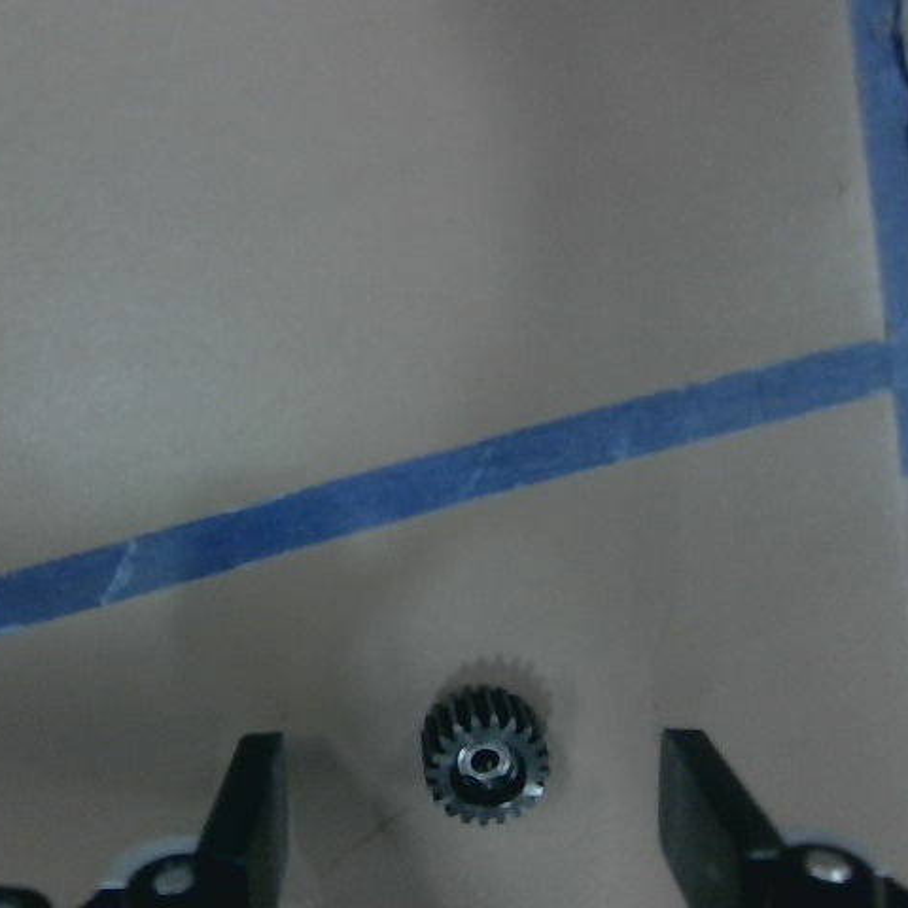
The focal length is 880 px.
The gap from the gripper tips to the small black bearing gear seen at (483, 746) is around 0.009 m.
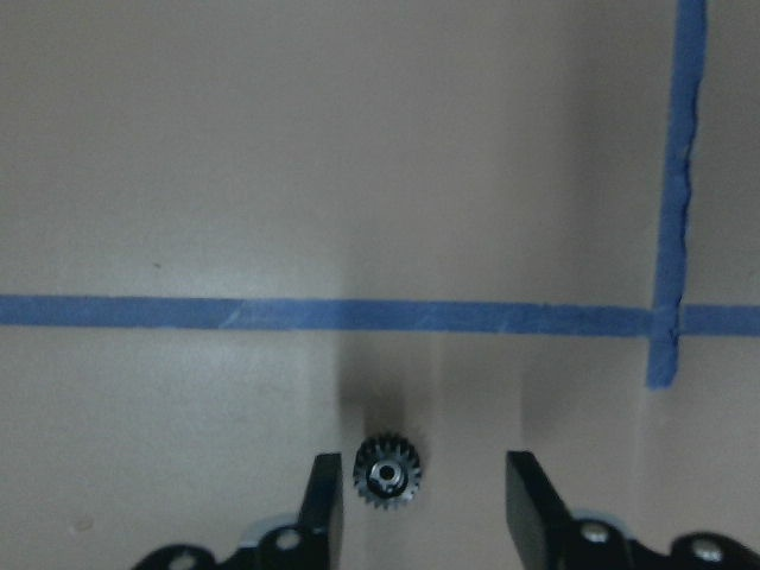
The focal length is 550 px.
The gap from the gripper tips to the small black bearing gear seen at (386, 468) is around 0.021 m.
